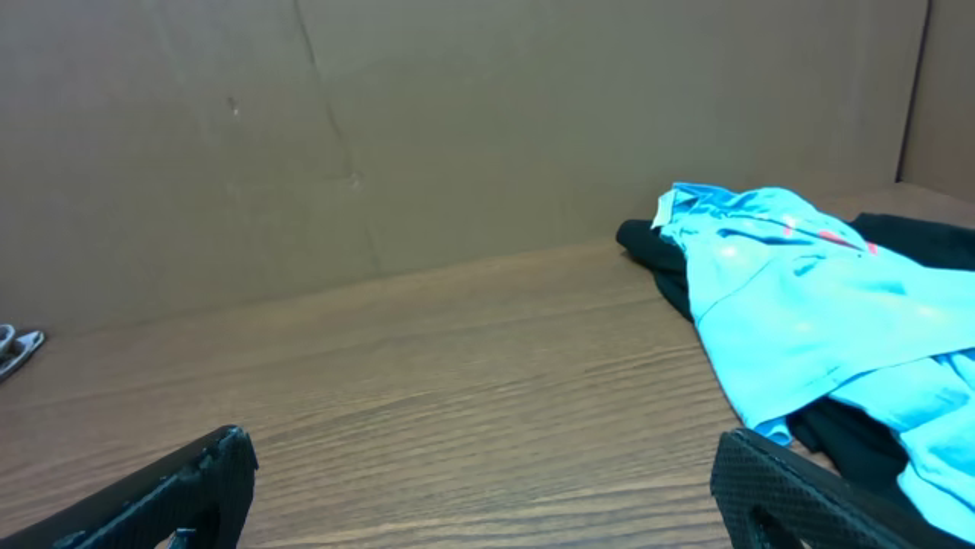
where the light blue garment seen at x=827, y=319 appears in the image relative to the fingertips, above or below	above
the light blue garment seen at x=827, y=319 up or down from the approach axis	down
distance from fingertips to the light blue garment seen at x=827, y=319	33.4 cm
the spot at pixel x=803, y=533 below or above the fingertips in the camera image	below
